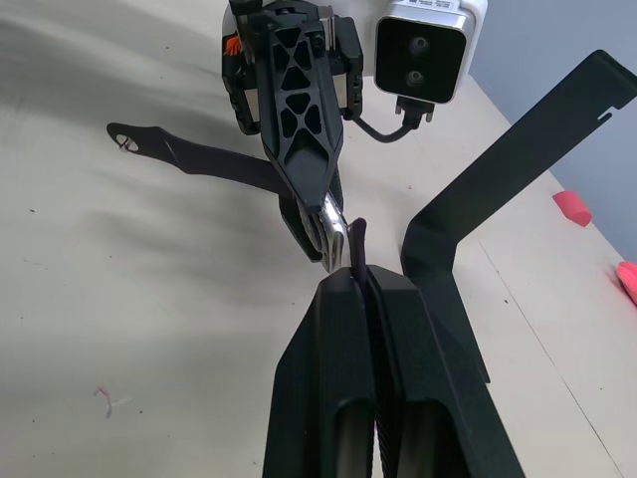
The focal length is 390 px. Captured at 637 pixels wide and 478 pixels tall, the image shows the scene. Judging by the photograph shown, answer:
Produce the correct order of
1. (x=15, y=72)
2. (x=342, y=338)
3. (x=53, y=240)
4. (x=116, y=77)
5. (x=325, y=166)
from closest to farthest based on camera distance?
(x=342, y=338) < (x=325, y=166) < (x=53, y=240) < (x=15, y=72) < (x=116, y=77)

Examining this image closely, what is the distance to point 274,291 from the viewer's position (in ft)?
0.659

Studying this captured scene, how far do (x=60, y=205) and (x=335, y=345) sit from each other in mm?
156

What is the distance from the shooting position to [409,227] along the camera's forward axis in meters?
0.303

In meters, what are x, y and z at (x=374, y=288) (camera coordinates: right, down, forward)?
(0.011, 0.010, 0.080)

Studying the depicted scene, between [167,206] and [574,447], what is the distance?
294 mm

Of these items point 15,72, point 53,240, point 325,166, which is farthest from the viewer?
point 15,72

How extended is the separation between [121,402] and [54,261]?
0.062 meters

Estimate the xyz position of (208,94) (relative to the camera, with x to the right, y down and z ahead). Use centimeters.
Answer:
(-7.9, -10.5, 28.2)

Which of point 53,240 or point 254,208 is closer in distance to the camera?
point 53,240

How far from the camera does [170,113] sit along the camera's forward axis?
0.803 ft

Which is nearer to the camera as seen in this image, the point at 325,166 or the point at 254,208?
the point at 325,166

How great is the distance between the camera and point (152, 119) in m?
0.233

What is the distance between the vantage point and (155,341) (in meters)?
0.154

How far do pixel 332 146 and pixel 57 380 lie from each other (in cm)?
11.9

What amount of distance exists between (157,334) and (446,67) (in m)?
0.169

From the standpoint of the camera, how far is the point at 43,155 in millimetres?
178

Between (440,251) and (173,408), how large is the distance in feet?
0.744

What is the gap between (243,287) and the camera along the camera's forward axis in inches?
7.57

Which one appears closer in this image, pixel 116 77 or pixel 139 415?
pixel 139 415

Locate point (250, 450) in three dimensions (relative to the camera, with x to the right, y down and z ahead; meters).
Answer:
(-0.026, 0.080, 0.147)

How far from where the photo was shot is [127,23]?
0.285 metres

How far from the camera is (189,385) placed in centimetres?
15.0
